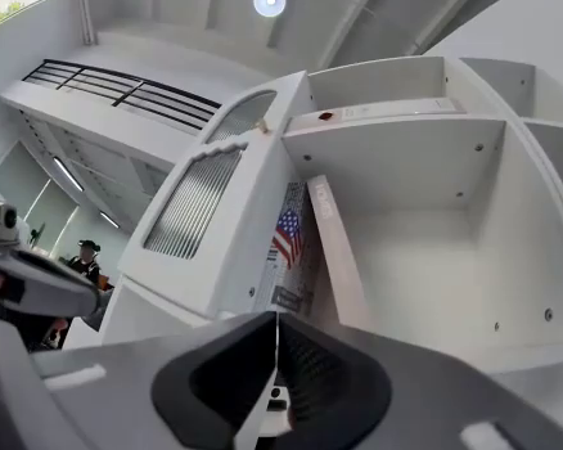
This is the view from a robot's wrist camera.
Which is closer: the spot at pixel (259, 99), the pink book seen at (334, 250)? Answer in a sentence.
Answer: The closer one is the pink book seen at (334, 250).
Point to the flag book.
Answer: (285, 241)
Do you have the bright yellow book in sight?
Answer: No
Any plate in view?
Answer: No
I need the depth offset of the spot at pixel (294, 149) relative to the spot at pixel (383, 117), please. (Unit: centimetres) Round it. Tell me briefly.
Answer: 9 cm farther.
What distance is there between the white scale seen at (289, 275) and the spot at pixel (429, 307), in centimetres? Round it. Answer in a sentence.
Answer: No white scale in view, so I can't say.
